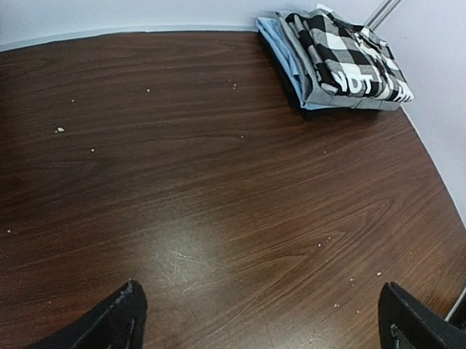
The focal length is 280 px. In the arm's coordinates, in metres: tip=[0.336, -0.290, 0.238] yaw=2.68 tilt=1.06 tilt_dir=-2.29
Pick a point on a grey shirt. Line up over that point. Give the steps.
Grey shirt: at (306, 85)
Where the gripper would land: (177, 309)
Error right in the picture ≈ 0.154 m
Error up in the picture ≈ 0.342 m
Picture right, in the arm's axes = (cos(yaw), sin(yaw)) = (cos(2.68), sin(2.68)) = (-0.895, 0.445)
Picture up, in the arm's axes = (-sin(yaw), cos(yaw)) = (-0.445, -0.895)
Move = error right * picture right + error up * picture up = 0.154 * (-0.895, 0.445) + 0.342 * (-0.445, -0.895) = (-0.290, -0.238) m
New position = tip + move = (0.336, -0.290) + (-0.290, -0.238) = (0.046, -0.528) m
Distance to move = sqrt((-0.290)^2 + (-0.238)^2) = 0.375 m
Lined up before the move (within 0.02 m)? 0.375 >= 0.02, so no
